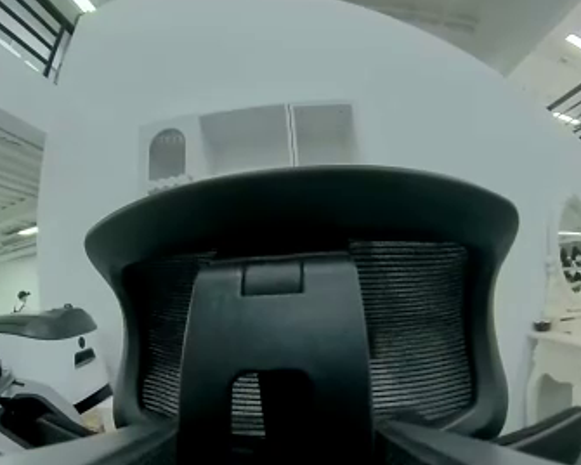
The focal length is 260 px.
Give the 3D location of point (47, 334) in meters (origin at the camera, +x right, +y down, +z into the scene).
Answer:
(-1.009, 0.361, 0.784)

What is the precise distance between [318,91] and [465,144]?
82.4cm

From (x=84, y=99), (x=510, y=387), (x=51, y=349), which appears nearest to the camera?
(x=51, y=349)

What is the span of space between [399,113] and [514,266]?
104.9cm

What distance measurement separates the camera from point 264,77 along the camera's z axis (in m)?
1.323

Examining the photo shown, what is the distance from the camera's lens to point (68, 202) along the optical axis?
1.375m

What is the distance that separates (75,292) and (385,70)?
2.126 meters

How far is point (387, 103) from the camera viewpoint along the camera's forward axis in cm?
128.0

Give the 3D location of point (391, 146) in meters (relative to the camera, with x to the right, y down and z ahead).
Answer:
(0.475, -0.422, 1.236)

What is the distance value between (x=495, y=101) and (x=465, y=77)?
237 millimetres

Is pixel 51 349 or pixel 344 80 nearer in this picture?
pixel 51 349

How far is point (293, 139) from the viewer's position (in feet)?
3.731

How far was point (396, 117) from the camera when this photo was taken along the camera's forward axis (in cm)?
126.9

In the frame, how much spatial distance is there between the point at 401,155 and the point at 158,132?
113.5cm

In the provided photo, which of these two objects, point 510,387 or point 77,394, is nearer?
point 77,394

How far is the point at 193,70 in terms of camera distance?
1389 mm

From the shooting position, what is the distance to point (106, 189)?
133.6 centimetres

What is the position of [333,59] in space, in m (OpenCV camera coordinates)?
(0.227, -0.924, 1.328)

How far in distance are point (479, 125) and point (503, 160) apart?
0.243m

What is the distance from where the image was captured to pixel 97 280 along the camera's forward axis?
1237mm

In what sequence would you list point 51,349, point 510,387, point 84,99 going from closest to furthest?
point 51,349 < point 510,387 < point 84,99

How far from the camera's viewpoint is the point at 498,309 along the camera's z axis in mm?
1204

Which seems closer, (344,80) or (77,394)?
(77,394)
